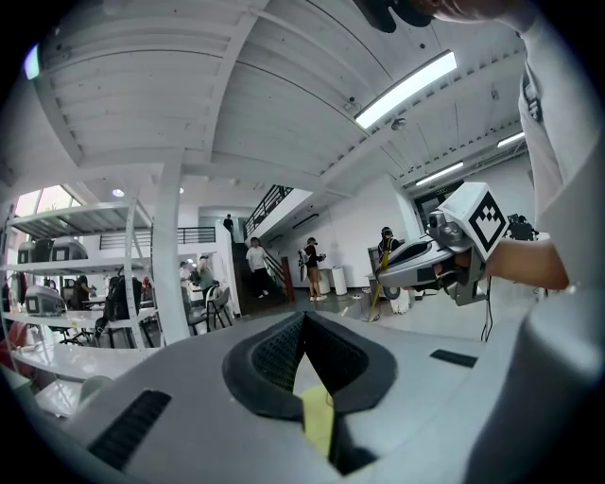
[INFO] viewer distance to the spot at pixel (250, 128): 5 ft
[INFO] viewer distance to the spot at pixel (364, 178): 10 ft
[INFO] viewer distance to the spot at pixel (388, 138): 5 ft
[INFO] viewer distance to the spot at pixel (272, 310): 10 ft
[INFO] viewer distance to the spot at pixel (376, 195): 10 ft
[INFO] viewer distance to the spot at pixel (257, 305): 11 ft
